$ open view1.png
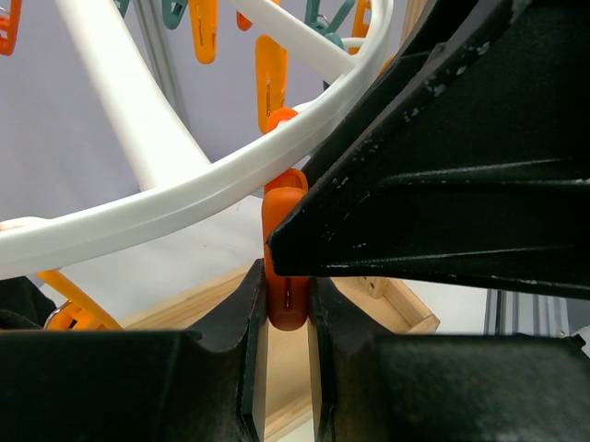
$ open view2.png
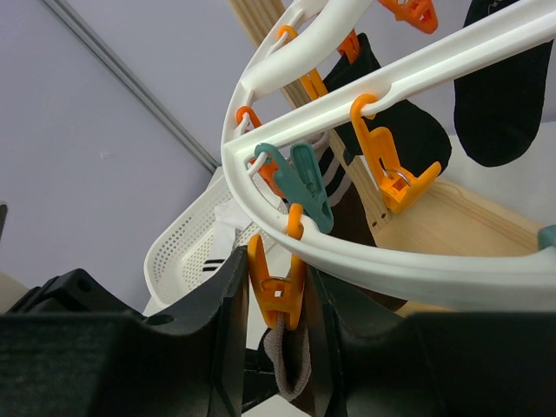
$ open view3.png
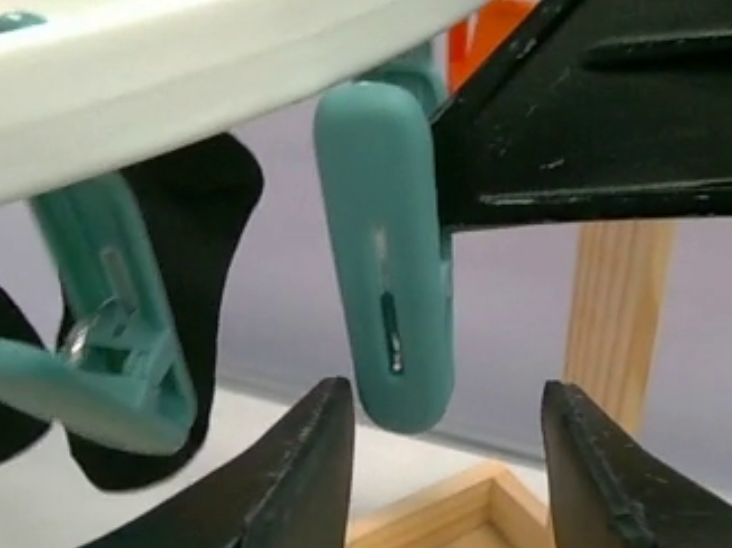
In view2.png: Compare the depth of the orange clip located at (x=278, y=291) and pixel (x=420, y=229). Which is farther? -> Probably pixel (x=420, y=229).
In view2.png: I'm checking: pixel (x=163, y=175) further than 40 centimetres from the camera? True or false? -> True.
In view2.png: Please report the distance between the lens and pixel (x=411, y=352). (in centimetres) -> It's about 3.4 centimetres away.
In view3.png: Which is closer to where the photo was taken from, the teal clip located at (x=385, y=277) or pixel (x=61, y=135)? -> Pixel (x=61, y=135) is closer.
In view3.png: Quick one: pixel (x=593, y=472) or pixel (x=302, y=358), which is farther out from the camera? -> My answer is pixel (x=302, y=358).
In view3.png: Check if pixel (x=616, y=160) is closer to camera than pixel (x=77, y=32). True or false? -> False.
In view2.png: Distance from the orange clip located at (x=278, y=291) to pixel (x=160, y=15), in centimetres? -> approx 70.7 centimetres
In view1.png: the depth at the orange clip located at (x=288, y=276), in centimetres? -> 9.6 centimetres, roughly.
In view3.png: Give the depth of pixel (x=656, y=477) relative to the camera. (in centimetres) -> Maybe 9.7 centimetres.
